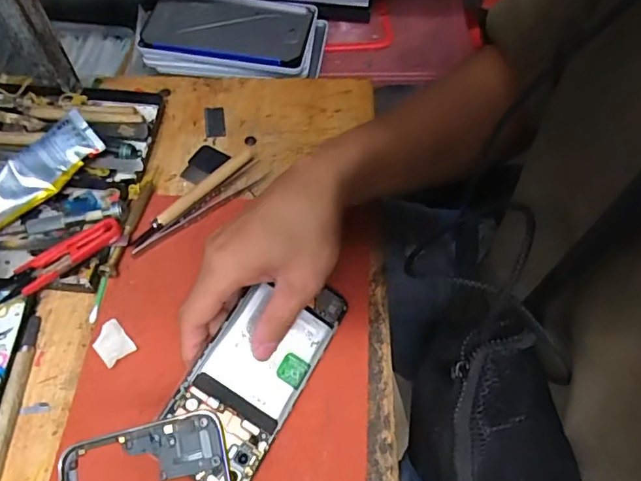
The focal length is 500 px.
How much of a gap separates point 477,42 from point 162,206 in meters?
0.446

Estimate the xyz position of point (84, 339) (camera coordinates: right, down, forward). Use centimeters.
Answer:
(-17.6, 7.4, 36.7)

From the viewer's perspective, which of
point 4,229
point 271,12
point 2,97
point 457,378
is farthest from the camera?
point 271,12

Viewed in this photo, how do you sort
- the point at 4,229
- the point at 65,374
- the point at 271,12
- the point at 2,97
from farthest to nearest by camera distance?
the point at 271,12 > the point at 2,97 > the point at 4,229 > the point at 65,374

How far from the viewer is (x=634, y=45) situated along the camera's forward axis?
276mm

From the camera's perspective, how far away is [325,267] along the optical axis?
31.6 cm

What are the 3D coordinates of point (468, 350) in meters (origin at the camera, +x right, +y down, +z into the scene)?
(0.094, 0.070, 0.322)

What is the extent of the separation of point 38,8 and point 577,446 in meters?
0.530

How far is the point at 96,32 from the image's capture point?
650 millimetres

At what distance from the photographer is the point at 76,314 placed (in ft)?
1.238

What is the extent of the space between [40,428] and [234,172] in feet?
0.793

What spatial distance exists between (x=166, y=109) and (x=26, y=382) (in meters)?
0.268

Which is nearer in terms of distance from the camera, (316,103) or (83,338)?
(83,338)

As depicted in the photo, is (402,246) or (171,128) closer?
(171,128)

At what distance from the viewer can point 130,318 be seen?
370 mm

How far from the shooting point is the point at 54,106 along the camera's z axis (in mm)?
459

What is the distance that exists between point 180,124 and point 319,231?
23.4 centimetres

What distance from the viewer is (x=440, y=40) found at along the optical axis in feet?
1.912

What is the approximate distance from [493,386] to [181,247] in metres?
0.250

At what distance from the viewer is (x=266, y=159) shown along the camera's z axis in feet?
1.479

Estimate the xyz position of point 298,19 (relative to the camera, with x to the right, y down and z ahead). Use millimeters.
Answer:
(-24, -243, 548)

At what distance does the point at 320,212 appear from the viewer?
309 mm

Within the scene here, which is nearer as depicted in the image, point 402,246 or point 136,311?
point 136,311
